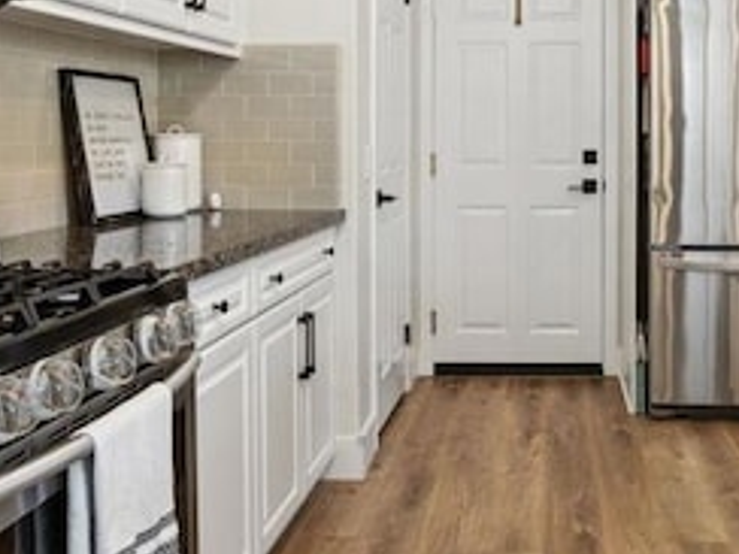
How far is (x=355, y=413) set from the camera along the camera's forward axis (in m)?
3.34

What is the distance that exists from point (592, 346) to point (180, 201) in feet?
7.70

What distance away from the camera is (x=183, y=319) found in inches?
68.5

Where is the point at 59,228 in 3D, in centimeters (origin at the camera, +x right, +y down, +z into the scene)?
(-79, -14, 277)

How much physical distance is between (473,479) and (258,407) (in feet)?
3.57

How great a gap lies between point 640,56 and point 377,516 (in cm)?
206

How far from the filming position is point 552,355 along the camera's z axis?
183 inches

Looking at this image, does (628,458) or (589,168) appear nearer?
(628,458)

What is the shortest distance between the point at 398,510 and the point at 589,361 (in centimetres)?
185

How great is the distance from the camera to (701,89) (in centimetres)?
370

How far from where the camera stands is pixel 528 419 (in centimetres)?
397

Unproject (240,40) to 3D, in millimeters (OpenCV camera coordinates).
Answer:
(-407, -786, 3288)

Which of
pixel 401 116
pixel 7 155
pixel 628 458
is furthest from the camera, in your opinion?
pixel 401 116

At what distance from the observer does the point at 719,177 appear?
12.3ft

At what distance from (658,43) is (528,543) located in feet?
6.75

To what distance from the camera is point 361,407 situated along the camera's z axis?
134 inches

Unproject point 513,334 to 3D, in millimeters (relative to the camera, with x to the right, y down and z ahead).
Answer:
(708, 274, 4682)

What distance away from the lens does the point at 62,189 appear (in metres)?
2.84

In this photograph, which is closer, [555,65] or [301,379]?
[301,379]

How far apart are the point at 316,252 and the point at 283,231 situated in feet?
1.33

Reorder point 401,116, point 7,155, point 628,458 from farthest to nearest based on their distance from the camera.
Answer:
1. point 401,116
2. point 628,458
3. point 7,155

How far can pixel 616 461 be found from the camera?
11.2 ft

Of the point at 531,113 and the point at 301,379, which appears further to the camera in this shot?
the point at 531,113
